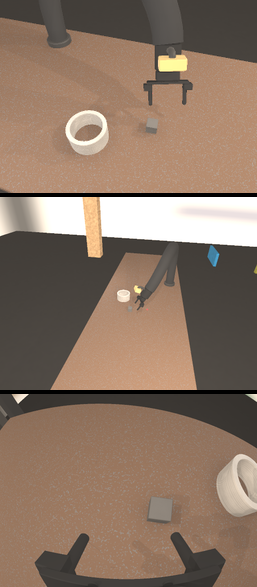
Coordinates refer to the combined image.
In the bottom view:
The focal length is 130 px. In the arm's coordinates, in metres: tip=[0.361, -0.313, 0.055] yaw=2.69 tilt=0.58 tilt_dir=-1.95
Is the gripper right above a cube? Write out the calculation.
Cube: at (160, 510)
Going straight down, the gripper lands at: (131, 537)
Gap right in the image: about 0.034 m
Gap up in the image: about 0.030 m
Image right, in the arm's axes = (cos(yaw), sin(yaw)) = (cos(2.69), sin(2.69)) = (-0.900, 0.436)
Image up, in the arm's axes = (-sin(yaw), cos(yaw)) = (-0.436, -0.900)
Move = gap right * image right + gap up * image up = 0.034 * (-0.900, 0.436) + 0.030 * (-0.436, -0.900) = (-0.044, -0.012) m
New position = tip + move = (0.361, -0.313) + (-0.044, -0.012) = (0.317, -0.325) m
Length of the move = sqrt((-0.044)^2 + (-0.012)^2) = 0.046 m
Lined up (within 0.02 m)? 0.046 >= 0.02, so no
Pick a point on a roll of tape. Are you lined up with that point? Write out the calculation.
Roll of tape: at (233, 488)
Going straight down, the gripper lands at: (131, 537)
Gap right in the image: about 0.145 m
Gap up in the image: about 0.050 m
Image right, in the arm's axes = (cos(yaw), sin(yaw)) = (cos(2.69), sin(2.69)) = (-0.900, 0.436)
Image up, in the arm's axes = (-sin(yaw), cos(yaw)) = (-0.436, -0.900)
Move = gap right * image right + gap up * image up = 0.145 * (-0.900, 0.436) + 0.050 * (-0.436, -0.900) = (-0.152, 0.018) m
New position = tip + move = (0.361, -0.313) + (-0.152, 0.018) = (0.209, -0.295) m
Length of the move = sqrt((-0.152)^2 + 0.018^2) = 0.153 m
Lined up (within 0.02 m)? 0.153 >= 0.02, so no
